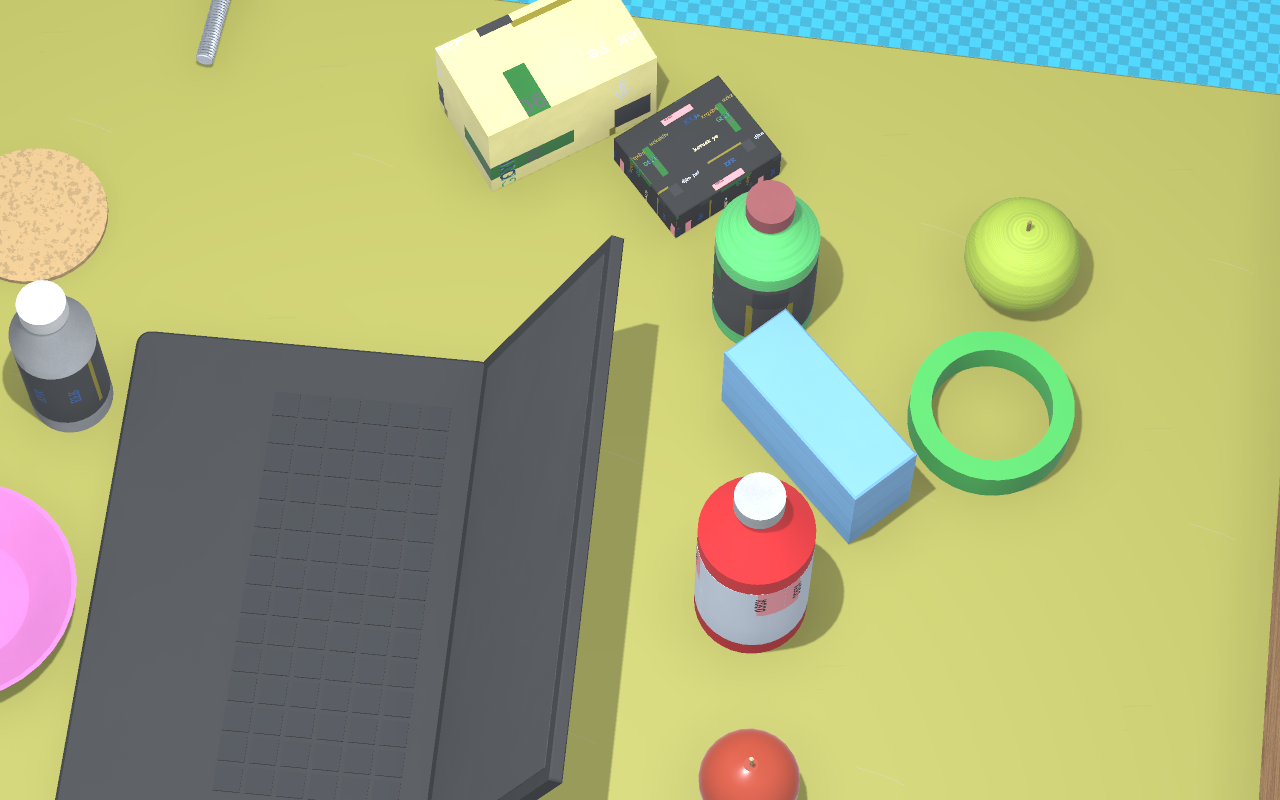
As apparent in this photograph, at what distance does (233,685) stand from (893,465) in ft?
1.38

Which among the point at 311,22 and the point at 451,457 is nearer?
the point at 451,457

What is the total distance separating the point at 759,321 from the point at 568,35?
225mm

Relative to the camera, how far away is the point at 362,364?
2.18 metres

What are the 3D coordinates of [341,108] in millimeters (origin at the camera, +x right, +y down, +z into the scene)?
(-196, -191, 2267)

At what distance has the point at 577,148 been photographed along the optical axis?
7.383 feet

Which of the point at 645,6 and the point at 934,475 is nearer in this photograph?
the point at 934,475

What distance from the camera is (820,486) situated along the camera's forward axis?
2.12 m

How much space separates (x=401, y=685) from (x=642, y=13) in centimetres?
120.2

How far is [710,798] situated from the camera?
79.88 inches

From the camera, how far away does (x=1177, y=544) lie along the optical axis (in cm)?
214.0

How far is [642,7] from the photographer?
3158 millimetres

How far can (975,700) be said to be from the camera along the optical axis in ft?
6.88

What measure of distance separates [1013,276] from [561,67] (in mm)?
316

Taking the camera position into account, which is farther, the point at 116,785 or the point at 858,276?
the point at 858,276

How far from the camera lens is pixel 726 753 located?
6.650ft

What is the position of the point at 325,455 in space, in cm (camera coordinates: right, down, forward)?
(-19.6, 3.5, 215.0)
